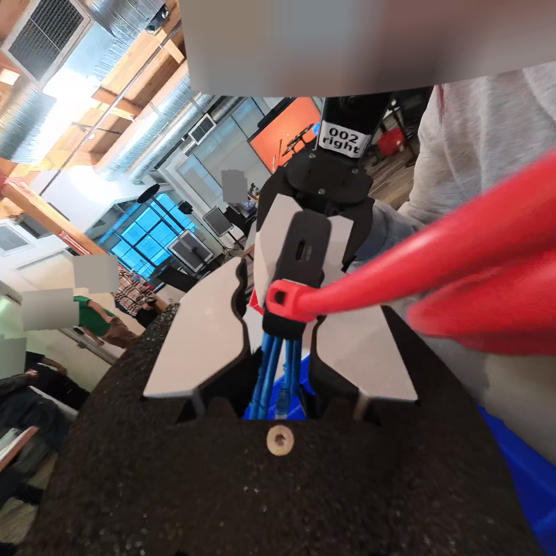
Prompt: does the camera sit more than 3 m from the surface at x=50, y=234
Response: yes

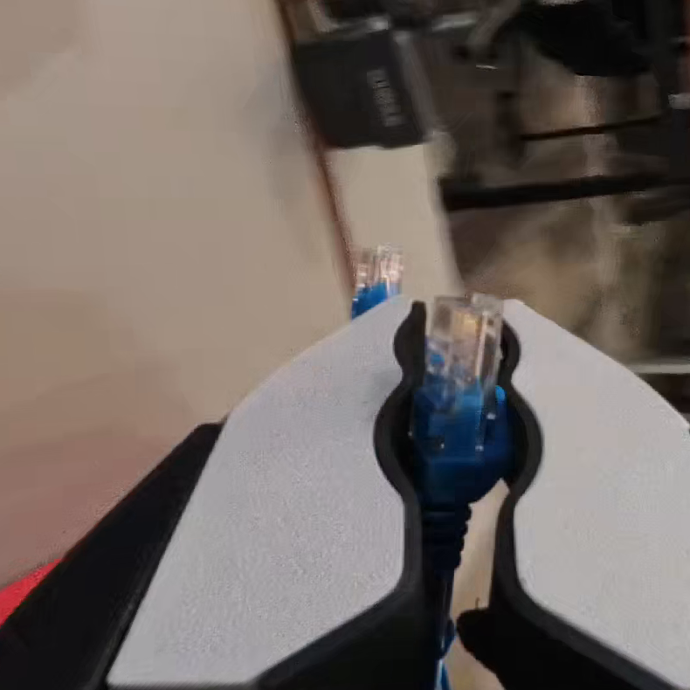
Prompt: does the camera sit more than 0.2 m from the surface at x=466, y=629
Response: no

